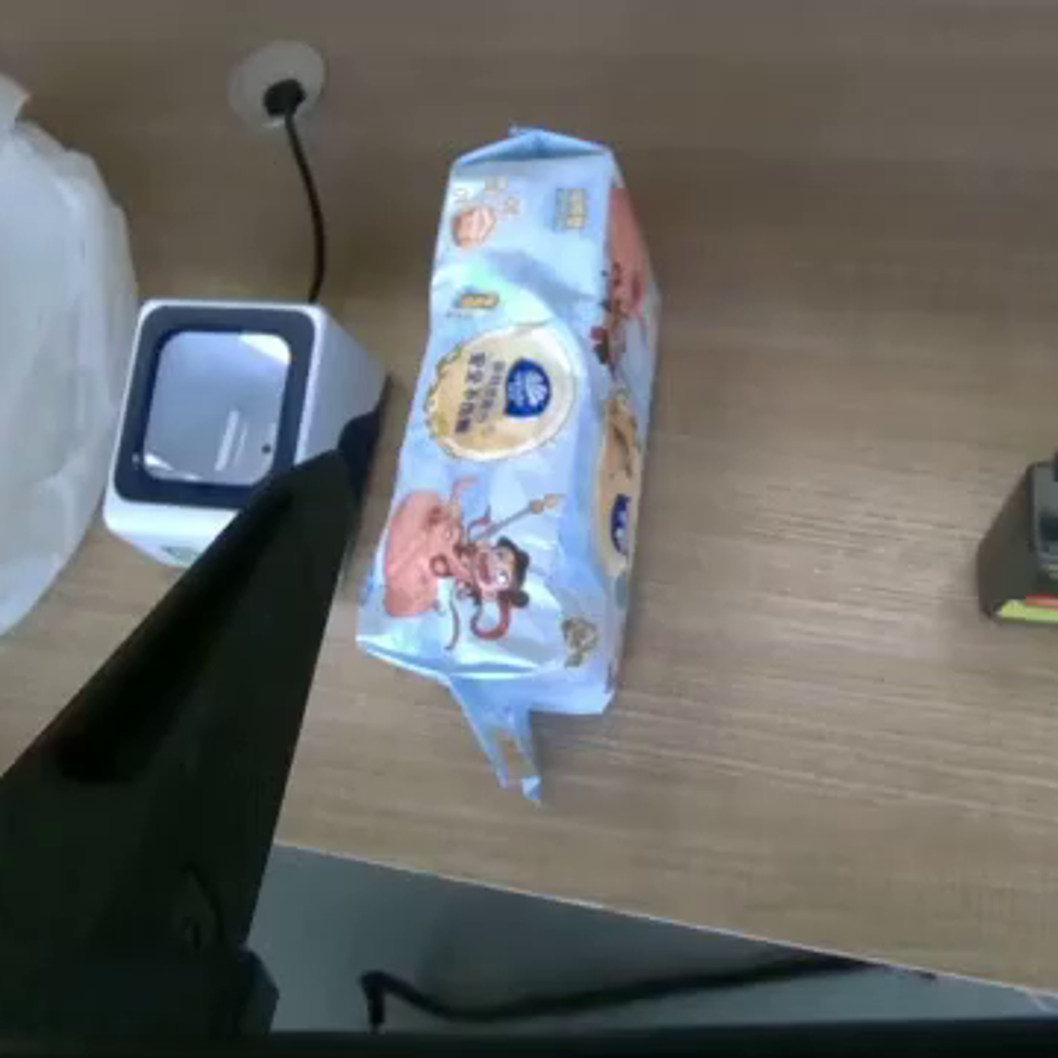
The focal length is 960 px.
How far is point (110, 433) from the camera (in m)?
0.495
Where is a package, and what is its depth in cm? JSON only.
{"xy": [495, 598], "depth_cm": 32.9}
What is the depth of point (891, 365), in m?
0.443
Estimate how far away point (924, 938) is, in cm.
37.2
